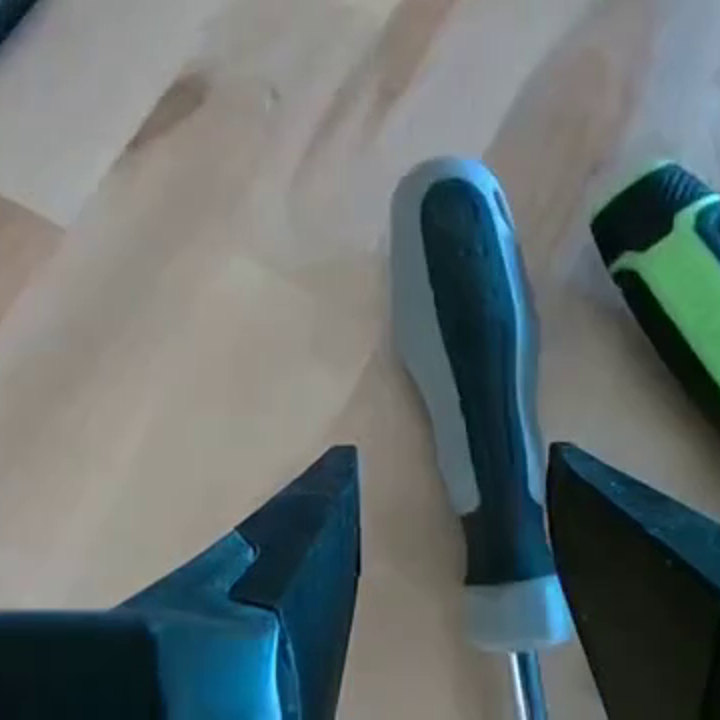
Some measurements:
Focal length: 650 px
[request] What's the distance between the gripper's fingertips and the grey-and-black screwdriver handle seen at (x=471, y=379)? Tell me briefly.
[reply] The gap is 2.3 centimeters.
